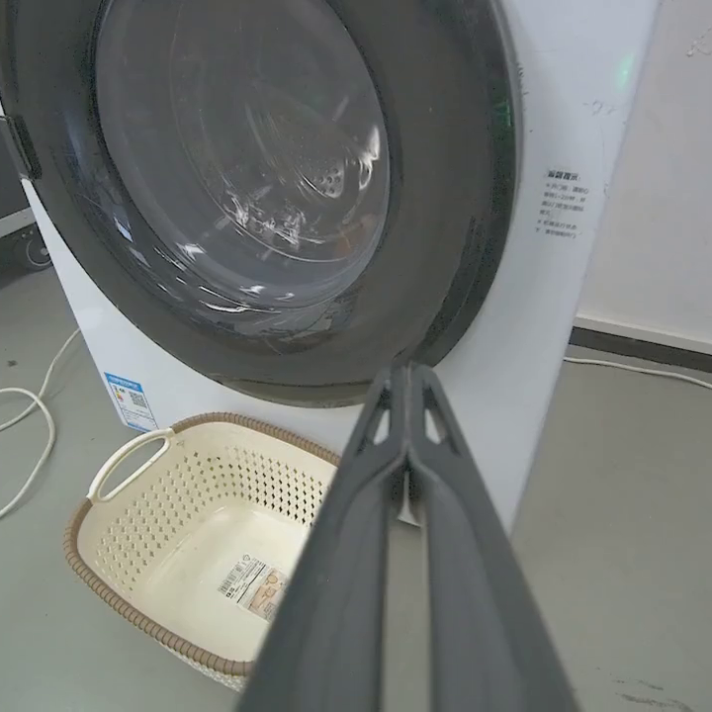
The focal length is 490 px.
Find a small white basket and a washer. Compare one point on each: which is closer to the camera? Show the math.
Small white basket: pixel (184, 542), depth ~ 63.5 cm
Washer: pixel (315, 166), depth ~ 43.8 cm
Depths: 43.8 < 63.5
Closer to the camera: washer
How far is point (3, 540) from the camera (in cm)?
64.0
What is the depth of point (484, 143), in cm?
30.4
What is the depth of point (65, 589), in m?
0.589
